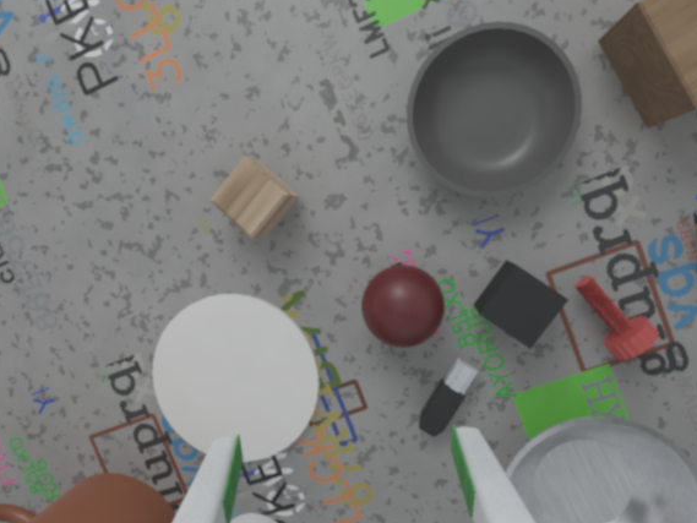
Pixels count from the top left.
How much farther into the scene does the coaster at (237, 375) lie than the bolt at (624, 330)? About 4.2 cm
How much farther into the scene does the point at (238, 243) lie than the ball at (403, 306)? About 5.2 cm
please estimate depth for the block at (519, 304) About 25.6 cm
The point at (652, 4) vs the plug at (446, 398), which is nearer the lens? The point at (652, 4)
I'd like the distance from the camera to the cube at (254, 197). About 26.9 cm
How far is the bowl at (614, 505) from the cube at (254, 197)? About 25.4 cm
